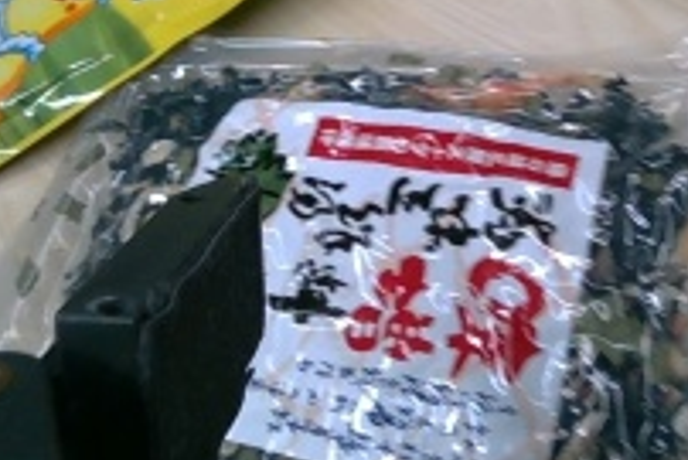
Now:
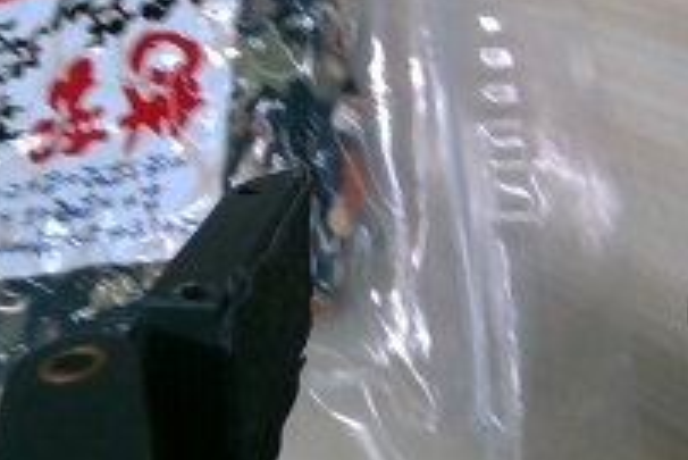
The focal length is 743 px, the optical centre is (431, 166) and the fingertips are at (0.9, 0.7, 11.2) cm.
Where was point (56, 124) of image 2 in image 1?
[381, 317]
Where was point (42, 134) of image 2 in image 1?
[364, 322]
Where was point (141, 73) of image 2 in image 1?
[480, 298]
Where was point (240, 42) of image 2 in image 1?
[583, 301]
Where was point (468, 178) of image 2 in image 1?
out of view
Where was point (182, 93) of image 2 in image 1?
[519, 335]
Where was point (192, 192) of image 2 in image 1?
[519, 446]
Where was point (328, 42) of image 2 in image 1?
[672, 331]
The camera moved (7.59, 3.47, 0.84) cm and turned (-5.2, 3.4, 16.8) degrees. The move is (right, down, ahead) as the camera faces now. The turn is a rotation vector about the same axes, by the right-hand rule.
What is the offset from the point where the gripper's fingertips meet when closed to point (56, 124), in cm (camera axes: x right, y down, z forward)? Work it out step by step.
In image 1: (381, 317)
Lens distortion: small
Corrected for the turn = (381, 317) rotated by (5.2, -3.4, -16.8) degrees = (374, 263)
Disparity in x = 374 - 56 = 318 px
Pixels from centre = 374 - 431 = -57 px
Depth = (focal length * move right - pixels from centre * move ahead) / disparity = (743 * 7.59 - (-57) * 0.84) / 318 = (5639.37 - (-47.88)) / 318 = 5687.25 / 318 = 17.9 cm
Right of the camera = (x - centre x) * depth / focal length = (56 - 431) * 17.9 / 743 = -9.0 cm
Down from the camera = (y - centre y) * depth / focal length = (124 - 166) * 17.9 / 743 = -1.0 cm
Offset = (right, down, depth) - fingertips = (-9.0, -1.0, 17.9) - (0.9, 0.7, 11.2) = (-9.9, -1.7, 6.7) cm
Is that point where the fingertips would close? no
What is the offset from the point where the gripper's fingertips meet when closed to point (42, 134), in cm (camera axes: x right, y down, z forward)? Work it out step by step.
In image 1: (364, 322)
Lens distortion: small
Corrected for the turn = (364, 322) rotated by (5.2, -3.4, -16.8) degrees = (359, 273)
Disparity in x = 359 - 42 = 317 px
Pixels from centre = 359 - 431 = -72 px
Depth = (focal length * move right - pixels from centre * move ahead) / disparity = (743 * 7.59 - (-72) * 0.84) / 317 = (5639.37 - (-60.48)) / 317 = 5699.85 / 317 = 18.0 cm
Right of the camera = (x - centre x) * depth / focal length = (42 - 431) * 18.0 / 743 = -9.4 cm
Down from the camera = (y - centre y) * depth / focal length = (134 - 166) * 18.0 / 743 = -0.8 cm
Offset = (right, down, depth) - fingertips = (-9.4, -0.8, 18.0) - (0.9, 0.7, 11.2) = (-10.3, -1.5, 6.8) cm
Is that point where the fingertips would close? no
